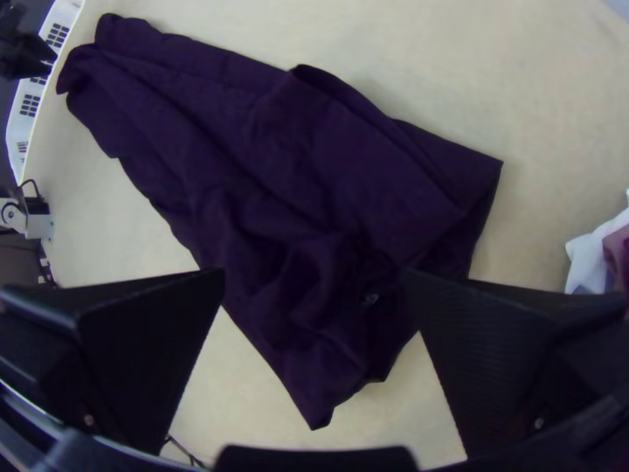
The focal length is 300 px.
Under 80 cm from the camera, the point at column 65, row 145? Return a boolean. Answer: true
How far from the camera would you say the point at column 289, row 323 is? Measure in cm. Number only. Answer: 20.7
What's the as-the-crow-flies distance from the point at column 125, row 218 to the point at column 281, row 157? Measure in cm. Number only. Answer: 24.2
